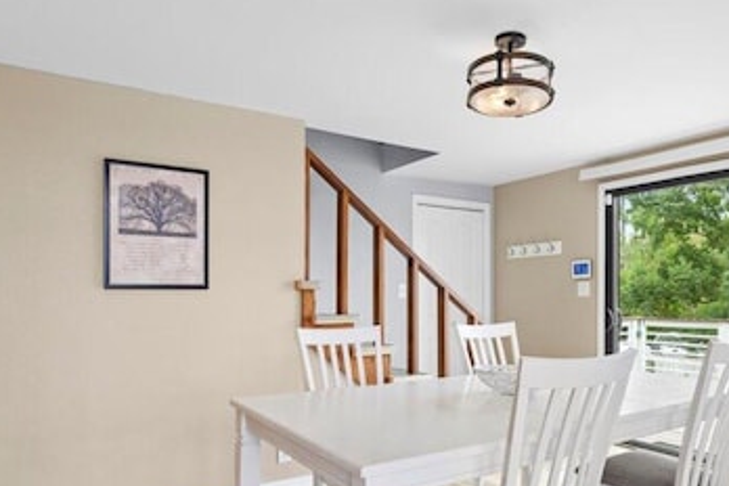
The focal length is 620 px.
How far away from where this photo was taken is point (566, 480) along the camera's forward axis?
1.53 m

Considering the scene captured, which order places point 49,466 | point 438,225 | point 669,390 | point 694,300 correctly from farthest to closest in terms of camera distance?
point 438,225 → point 694,300 → point 49,466 → point 669,390

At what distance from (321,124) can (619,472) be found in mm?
2547

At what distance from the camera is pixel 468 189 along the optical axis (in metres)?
5.42

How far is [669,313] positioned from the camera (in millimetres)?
3973

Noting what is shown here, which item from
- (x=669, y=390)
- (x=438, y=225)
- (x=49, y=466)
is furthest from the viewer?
(x=438, y=225)

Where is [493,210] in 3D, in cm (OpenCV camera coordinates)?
(116, -27, 545)

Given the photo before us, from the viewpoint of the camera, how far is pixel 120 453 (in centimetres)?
310

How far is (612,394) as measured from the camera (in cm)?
156

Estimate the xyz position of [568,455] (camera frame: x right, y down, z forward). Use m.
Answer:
(0.54, 0.57, 1.54)

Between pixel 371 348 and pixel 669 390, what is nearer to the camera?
pixel 669 390

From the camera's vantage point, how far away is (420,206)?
17.3 ft

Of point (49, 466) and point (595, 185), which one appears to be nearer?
point (49, 466)

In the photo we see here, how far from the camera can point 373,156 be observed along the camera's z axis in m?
5.16

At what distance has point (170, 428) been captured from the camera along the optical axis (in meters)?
3.21

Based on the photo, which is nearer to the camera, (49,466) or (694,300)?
(49,466)

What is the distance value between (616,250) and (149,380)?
321 centimetres

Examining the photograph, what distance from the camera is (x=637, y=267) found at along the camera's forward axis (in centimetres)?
421

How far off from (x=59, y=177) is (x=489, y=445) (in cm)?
246

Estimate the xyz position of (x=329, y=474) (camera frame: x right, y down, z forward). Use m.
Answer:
(-0.09, 0.61, 1.59)

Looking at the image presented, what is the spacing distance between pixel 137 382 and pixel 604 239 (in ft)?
10.5

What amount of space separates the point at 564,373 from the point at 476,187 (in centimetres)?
411

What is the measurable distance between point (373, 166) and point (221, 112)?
72.6 inches
